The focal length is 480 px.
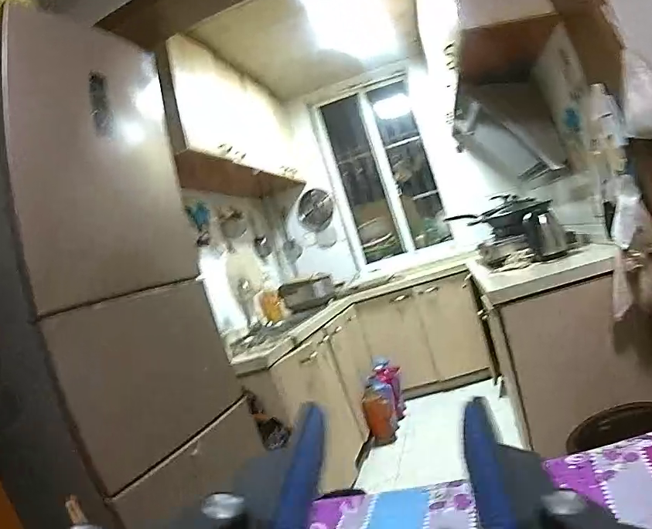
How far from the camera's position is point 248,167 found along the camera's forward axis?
2478 mm

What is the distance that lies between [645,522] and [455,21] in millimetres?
1567

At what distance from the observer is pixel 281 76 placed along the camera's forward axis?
9.950ft

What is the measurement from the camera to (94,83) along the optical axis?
39.41 inches

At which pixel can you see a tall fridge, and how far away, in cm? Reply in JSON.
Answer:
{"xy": [99, 269], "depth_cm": 90.9}

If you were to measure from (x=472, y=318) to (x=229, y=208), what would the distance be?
66.00 inches

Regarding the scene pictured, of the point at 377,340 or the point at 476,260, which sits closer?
the point at 476,260

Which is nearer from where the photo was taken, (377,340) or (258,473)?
(258,473)

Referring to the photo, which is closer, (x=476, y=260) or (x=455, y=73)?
(x=455, y=73)

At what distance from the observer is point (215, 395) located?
45.00 inches

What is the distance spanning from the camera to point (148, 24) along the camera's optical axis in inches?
59.63

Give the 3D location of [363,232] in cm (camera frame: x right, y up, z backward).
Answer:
(28.1, 23.8, -354.5)

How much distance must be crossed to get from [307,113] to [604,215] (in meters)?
2.48

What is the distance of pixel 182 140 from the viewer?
186.8 centimetres

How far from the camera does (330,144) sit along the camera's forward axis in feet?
11.67

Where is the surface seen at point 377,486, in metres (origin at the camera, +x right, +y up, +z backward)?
(0.212, -1.015, -1.993)

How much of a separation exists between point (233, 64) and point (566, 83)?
6.185 ft

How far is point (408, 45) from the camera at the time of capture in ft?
9.95
